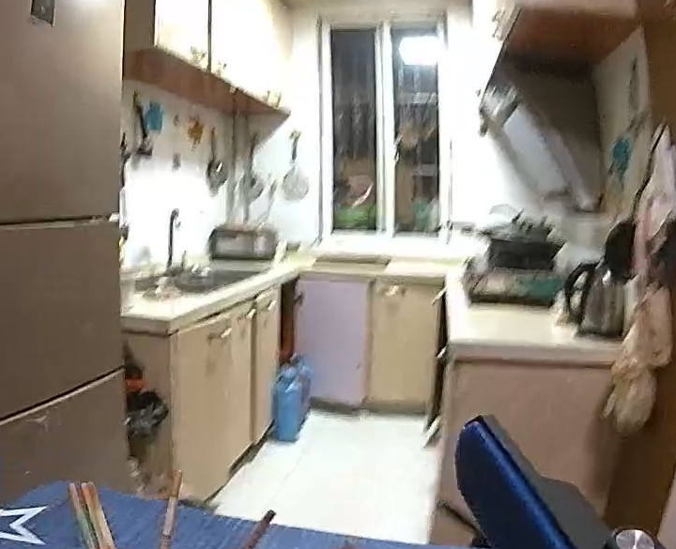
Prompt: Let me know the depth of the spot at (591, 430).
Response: Around 145.4 cm

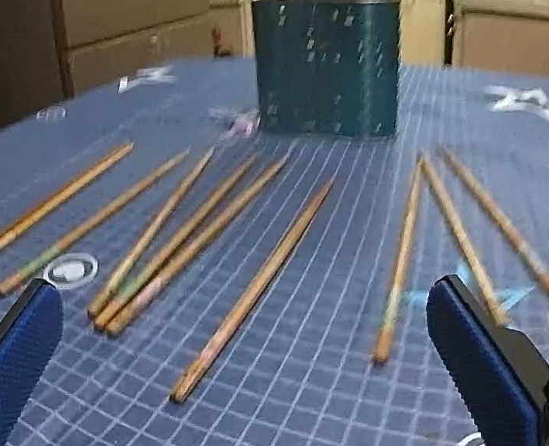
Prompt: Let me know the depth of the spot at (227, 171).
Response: Around 41.2 cm

